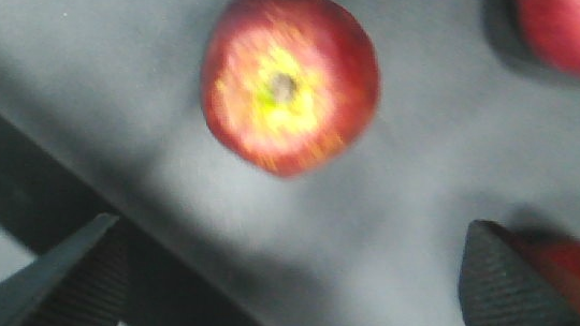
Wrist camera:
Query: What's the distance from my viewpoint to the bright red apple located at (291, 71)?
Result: The estimated depth of the bright red apple located at (291, 71) from the camera is 185 millimetres.
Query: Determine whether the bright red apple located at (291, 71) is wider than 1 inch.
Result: yes
